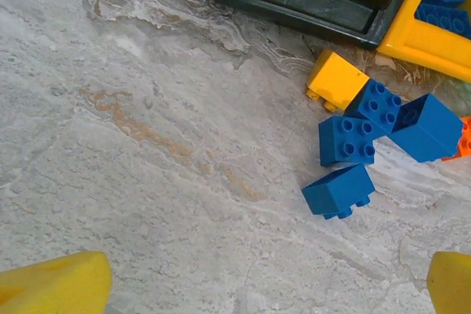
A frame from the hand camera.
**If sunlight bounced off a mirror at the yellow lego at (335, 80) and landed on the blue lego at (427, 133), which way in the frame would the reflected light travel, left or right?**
Right

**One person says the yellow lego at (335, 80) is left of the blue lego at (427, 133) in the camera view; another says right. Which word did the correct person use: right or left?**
Left

